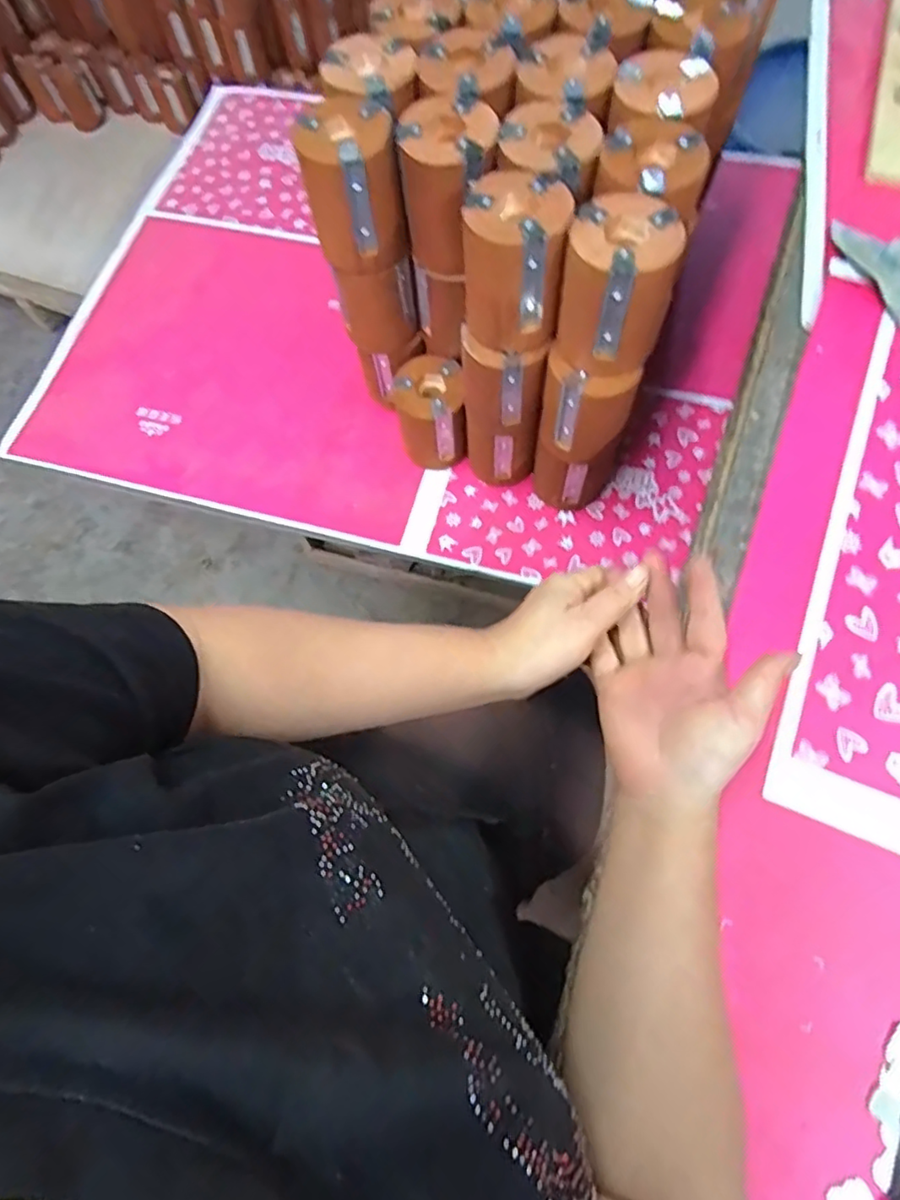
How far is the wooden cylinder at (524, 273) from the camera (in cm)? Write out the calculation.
Endpoints: (522, 171), (491, 350)
Actual size ≈ 14.4 cm
Size in the image = √((522 − 491)² + (350 − 171)²) = 182 px
Focal length ≈ 620 px
Distance from the camera = focal length × actual size / size in the image = 620 × 14.4 / 182 = 49.1 cm
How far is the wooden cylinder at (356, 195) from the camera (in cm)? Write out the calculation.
Endpoints: (338, 97), (359, 273)
Actual size ≈ 14.8 cm
Size in the image = √((359 − 338)² + (273 − 97)²) = 177 px
Distance from the camera = focal length × actual size / size in the image = 620 × 14.8 / 177 = 51.8 cm
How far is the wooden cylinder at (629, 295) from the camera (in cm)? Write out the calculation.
Endpoints: (632, 192), (601, 377)
Actual size ≈ 14.4 cm
Size in the image = √((632 − 601)² + (377 − 192)²) = 188 px
Distance from the camera = focal length × actual size / size in the image = 620 × 14.4 / 188 = 47.5 cm
